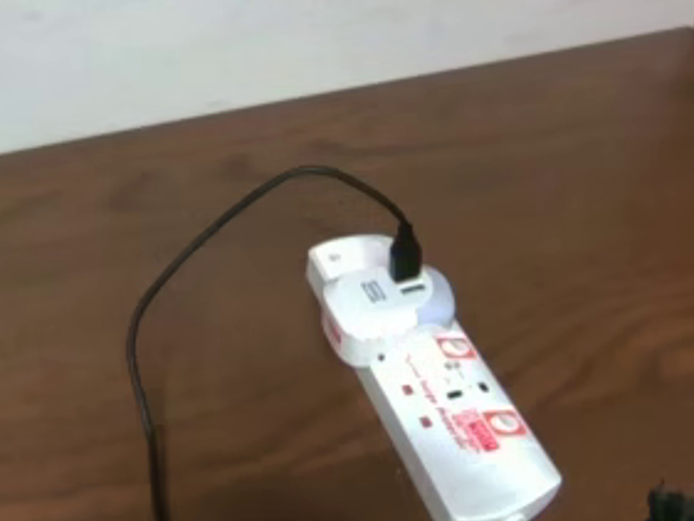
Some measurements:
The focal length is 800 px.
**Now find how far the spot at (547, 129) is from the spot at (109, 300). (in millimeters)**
379

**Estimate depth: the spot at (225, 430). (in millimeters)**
445

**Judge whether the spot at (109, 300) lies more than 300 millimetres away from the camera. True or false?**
true

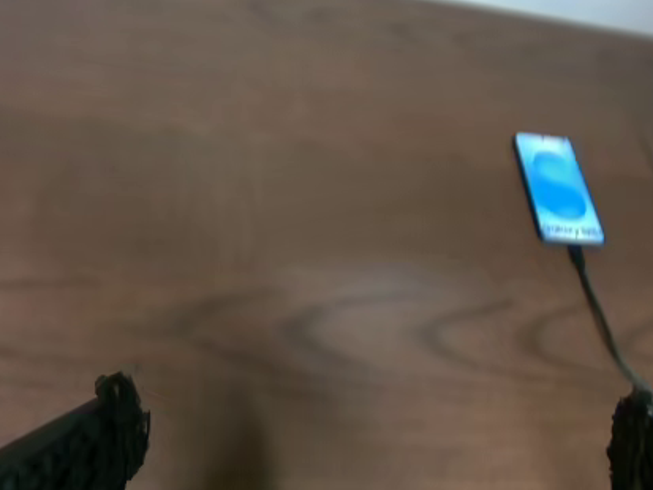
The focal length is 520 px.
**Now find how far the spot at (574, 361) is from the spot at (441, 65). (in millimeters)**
426

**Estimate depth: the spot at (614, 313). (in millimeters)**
470

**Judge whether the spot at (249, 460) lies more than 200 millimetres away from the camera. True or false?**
true

